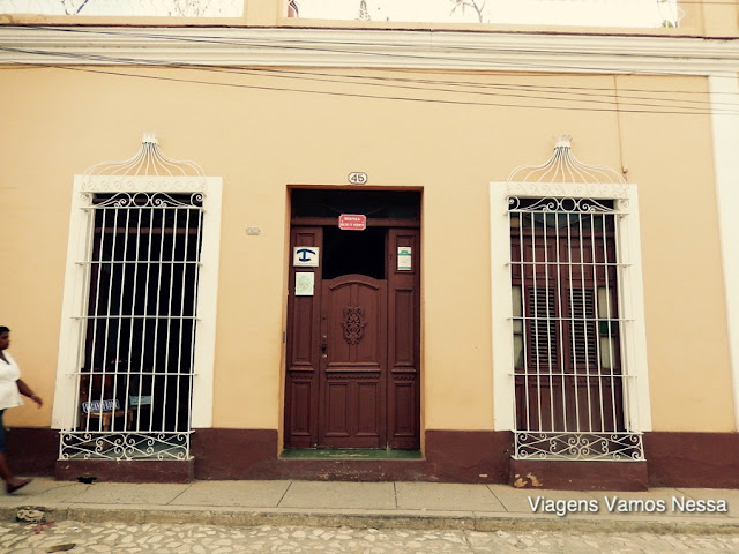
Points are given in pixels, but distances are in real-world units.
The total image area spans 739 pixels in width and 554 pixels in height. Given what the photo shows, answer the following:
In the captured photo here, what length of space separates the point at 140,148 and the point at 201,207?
0.89 meters

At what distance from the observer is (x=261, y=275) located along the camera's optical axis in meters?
5.00

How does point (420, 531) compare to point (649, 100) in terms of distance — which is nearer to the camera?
point (420, 531)

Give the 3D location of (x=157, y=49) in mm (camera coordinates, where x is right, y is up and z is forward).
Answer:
(-2167, 2332, 5246)

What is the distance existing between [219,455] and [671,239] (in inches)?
190

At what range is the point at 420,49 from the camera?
526cm

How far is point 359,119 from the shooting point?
5211 mm

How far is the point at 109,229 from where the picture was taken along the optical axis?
5.22 meters

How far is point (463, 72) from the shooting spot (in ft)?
17.3

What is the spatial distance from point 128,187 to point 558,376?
4.65 metres

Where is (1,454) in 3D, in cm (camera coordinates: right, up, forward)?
(-303, -146, 423)

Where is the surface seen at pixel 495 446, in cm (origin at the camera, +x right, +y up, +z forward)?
(118, -158, 479)

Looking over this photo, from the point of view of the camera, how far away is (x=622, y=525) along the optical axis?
4000 millimetres

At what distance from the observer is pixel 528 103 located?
17.2ft

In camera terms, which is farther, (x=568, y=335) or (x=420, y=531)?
(x=568, y=335)

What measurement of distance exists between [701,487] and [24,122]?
7463 mm

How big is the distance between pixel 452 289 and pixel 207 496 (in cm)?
287

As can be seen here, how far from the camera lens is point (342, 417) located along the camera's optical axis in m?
5.38

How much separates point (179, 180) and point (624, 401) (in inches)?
191

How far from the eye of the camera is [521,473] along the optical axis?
465 cm

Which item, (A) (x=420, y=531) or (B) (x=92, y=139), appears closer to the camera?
(A) (x=420, y=531)
